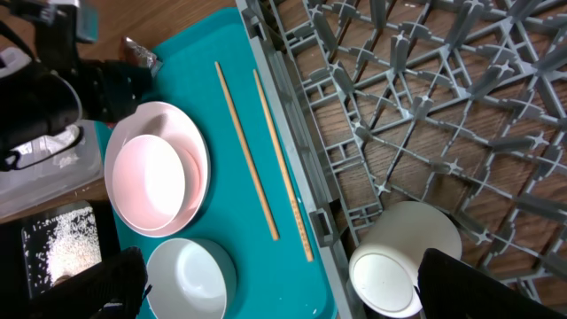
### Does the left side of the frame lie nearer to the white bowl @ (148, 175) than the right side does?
Yes

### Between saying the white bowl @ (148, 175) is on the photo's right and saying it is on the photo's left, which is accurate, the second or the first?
The second

